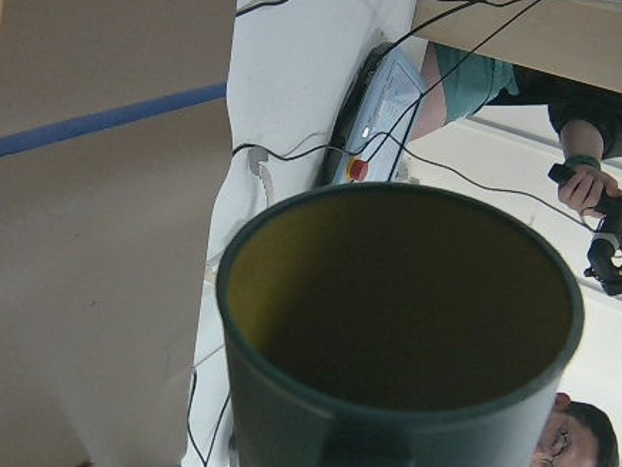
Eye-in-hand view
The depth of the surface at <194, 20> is 39.4 centimeters.
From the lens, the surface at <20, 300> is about 35.5 centimeters away.
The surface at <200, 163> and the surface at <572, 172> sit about 87.5 centimeters from each other.
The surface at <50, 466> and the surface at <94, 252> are 15.9 centimeters apart.
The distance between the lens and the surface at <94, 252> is 39.3 centimeters.
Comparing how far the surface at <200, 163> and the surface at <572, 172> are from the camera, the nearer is the surface at <200, 163>.
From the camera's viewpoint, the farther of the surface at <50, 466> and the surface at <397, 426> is the surface at <50, 466>.
